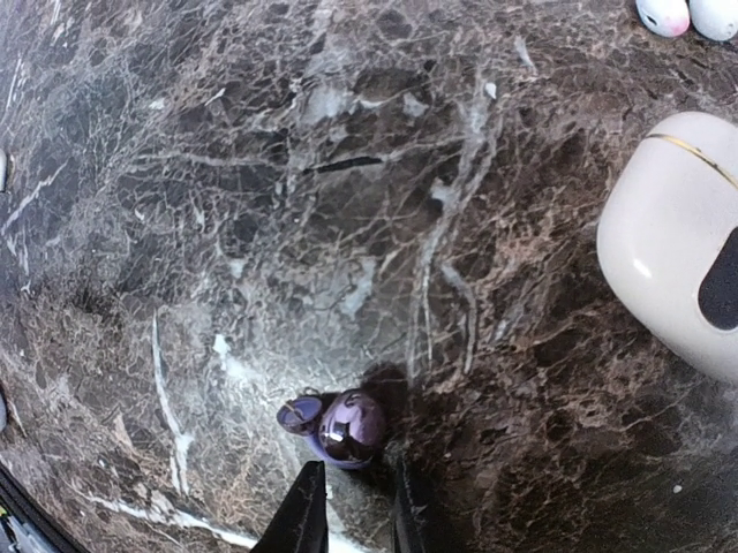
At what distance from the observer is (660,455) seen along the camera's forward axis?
0.234ft

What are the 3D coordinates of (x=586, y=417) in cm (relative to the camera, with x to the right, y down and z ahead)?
(5.4, 3.3, 7.9)

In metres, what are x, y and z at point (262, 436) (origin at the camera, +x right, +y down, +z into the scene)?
(-0.029, 0.048, 0.111)

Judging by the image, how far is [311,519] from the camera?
2.70 inches

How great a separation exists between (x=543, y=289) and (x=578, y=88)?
48 mm

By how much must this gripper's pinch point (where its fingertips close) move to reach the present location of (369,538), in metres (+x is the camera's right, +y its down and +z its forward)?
(0.003, 0.026, 0.007)

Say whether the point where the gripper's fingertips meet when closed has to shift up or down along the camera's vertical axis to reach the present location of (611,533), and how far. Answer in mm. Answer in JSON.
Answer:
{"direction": "down", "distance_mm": 17}

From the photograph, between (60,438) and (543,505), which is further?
(60,438)

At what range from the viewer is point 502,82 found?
8.1 cm

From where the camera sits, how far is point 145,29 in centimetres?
12.3

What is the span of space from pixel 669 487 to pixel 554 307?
0.201ft

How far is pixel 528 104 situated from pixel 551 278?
0.132 feet

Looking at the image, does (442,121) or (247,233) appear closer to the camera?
(442,121)

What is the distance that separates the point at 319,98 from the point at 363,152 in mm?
21

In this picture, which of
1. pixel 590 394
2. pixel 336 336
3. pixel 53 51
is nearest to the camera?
pixel 590 394

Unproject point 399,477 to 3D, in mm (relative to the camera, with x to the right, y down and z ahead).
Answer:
(11, 50, 91)

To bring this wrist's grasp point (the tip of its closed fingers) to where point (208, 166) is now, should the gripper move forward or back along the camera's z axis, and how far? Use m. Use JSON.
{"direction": "forward", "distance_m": 0.019}

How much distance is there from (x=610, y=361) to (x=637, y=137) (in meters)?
0.052

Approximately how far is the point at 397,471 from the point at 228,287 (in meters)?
0.070

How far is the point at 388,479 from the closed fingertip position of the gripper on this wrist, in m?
0.009

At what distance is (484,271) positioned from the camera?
0.282ft

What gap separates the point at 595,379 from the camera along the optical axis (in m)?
0.078

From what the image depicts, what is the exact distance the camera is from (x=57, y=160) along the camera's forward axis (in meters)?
0.150

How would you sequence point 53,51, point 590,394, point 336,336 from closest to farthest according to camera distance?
1. point 590,394
2. point 336,336
3. point 53,51

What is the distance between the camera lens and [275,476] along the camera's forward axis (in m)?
0.111

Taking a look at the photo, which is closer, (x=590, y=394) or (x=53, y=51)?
(x=590, y=394)

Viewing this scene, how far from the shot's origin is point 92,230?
0.138 meters
